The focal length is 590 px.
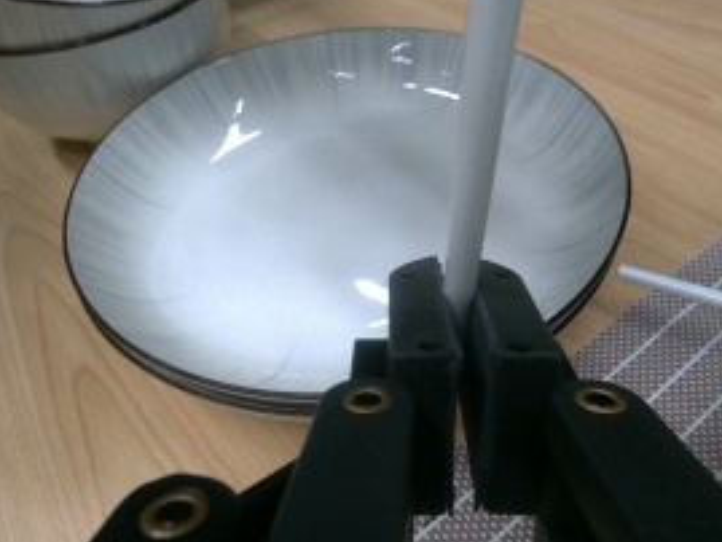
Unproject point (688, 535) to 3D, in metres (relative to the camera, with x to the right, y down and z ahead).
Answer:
(0.028, 0.022, 0.047)

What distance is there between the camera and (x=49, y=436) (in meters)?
0.178

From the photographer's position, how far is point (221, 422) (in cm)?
17.5

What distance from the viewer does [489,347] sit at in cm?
7.5

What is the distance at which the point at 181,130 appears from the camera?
0.234 metres

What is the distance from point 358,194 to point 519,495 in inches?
6.27

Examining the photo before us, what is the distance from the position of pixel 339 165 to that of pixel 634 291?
0.394ft

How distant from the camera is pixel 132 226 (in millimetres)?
205

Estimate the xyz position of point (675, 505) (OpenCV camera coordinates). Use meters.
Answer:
(0.028, 0.021, 0.050)

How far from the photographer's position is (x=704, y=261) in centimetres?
19.7

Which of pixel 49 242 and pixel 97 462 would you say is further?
pixel 49 242

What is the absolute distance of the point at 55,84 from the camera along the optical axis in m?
0.221

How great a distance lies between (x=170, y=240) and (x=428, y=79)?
0.125 metres

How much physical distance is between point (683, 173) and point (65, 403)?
0.241m

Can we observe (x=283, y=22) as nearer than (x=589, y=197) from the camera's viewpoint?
No

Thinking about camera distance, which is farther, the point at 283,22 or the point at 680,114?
the point at 283,22

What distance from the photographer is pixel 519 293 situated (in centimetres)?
8.8

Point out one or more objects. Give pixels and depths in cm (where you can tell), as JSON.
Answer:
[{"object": "glossy shallow plate", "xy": [226, 232], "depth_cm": 21.5}, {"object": "slim white chopstick", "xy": [481, 124]}]
